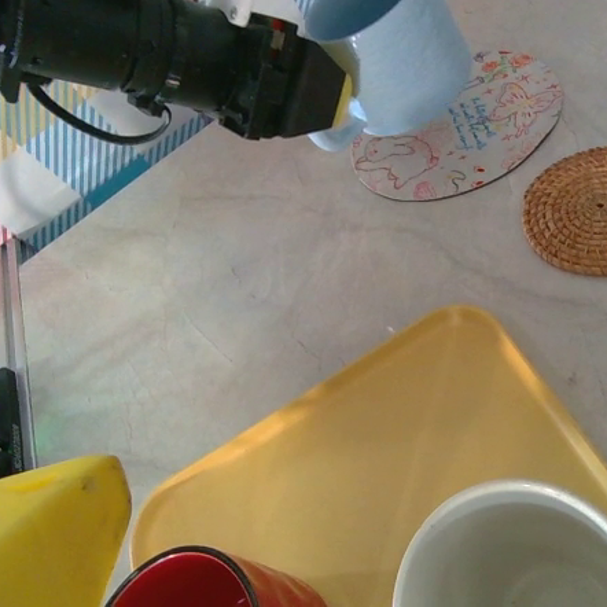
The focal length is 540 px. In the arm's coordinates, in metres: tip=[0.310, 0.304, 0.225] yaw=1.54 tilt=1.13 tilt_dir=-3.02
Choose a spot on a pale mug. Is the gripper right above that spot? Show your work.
Pale mug: pixel (522, 554)
Spot straight below the gripper: (537, 606)
Error right in the image ≈ 0.000 m
Error up in the image ≈ 0.018 m
Image right, in the arm's axes = (cos(yaw), sin(yaw)) = (cos(1.54), sin(1.54)) = (0.031, 1.000)
Image up, in the arm's axes = (-sin(yaw), cos(yaw)) = (-1.000, 0.031)
Move = error right · image right + error up · image up = 0.000 · (0.031, 1.000) + 0.018 · (-1.000, 0.031) = (-0.018, 0.001) m
Goal = tip + move = (0.310, 0.304) + (-0.018, 0.001) = (0.292, 0.305) m
Length of the move = √((-0.018)² + 0.001²) = 0.018 m
Lined up (within 0.02 m)? 0.018 < 0.02, so yes
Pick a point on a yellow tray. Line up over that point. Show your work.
Yellow tray: pixel (405, 414)
Spot straight below the gripper: (537, 606)
Error right in the image ≈ -0.061 m
Error up in the image ≈ 0.104 m
Image right, in the arm's axes = (cos(yaw), sin(yaw)) = (cos(1.54), sin(1.54)) = (0.031, 1.000)
Image up, in the arm's axes = (-sin(yaw), cos(yaw)) = (-1.000, 0.031)
Move = error right · image right + error up · image up = -0.061 · (0.031, 1.000) + 0.104 · (-1.000, 0.031) = (-0.106, -0.058) m
Goal = tip + move = (0.310, 0.304) + (-0.106, -0.058) = (0.204, 0.246) m
Length of the move = √((-0.106)² + (-0.058)²) = 0.121 m
Already lined up (within 0.02 m)? 0.121 ≥ 0.02, so no
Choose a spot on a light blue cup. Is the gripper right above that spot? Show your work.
Light blue cup: pixel (389, 41)
Spot straight below the gripper: (537, 606)
Error right in the image ≈ -0.025 m
Error up in the image ≈ 0.295 m
Image right, in the arm's axes = (cos(yaw), sin(yaw)) = (cos(1.54), sin(1.54)) = (0.031, 1.000)
Image up, in the arm's axes = (-sin(yaw), cos(yaw)) = (-1.000, 0.031)
Move = error right · image right + error up · image up = -0.025 · (0.031, 1.000) + 0.295 · (-1.000, 0.031) = (-0.296, -0.016) m
Goal = tip + move = (0.310, 0.304) + (-0.296, -0.016) = (0.014, 0.288) m
Length of the move = √((-0.296)² + (-0.016)²) = 0.296 m
Lined up (within 0.02 m)? 0.296 ≥ 0.02, so no
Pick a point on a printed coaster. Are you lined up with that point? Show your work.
Printed coaster: pixel (488, 120)
Spot straight below the gripper: (537, 606)
Error right in the image ≈ 0.020 m, ignoring height (the point only appears left of the landing spot because of the viewpoint)
Error up in the image ≈ 0.344 m
Image right, in the arm's axes = (cos(yaw), sin(yaw)) = (cos(1.54), sin(1.54)) = (0.031, 1.000)
Image up, in the arm's axes = (-sin(yaw), cos(yaw)) = (-1.000, 0.031)
Move = error right · image right + error up · image up = 0.020 · (0.031, 1.000) + 0.344 · (-1.000, 0.031) = (-0.343, 0.031) m
Goal = tip + move = (0.310, 0.304) + (-0.343, 0.031) = (-0.033, 0.335) m
Length of the move = √((-0.343)² + 0.031²) = 0.344 m
Lined up (within 0.02 m)? 0.344 ≥ 0.02, so no
